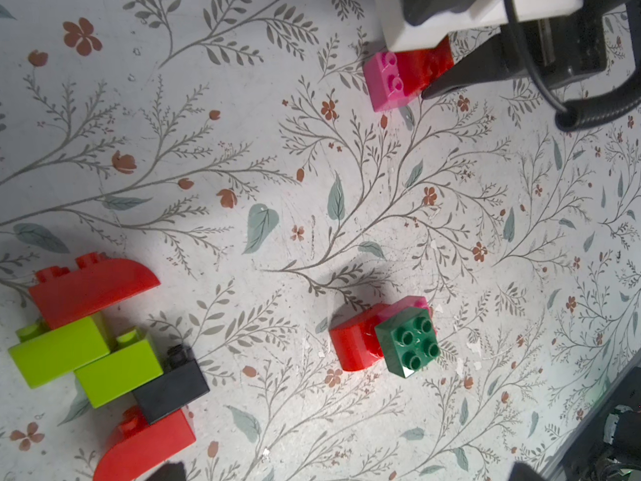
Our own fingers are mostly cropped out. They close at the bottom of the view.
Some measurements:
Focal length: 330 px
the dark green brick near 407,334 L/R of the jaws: Right
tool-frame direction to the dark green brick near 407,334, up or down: Down
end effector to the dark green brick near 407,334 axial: 10.9 centimetres
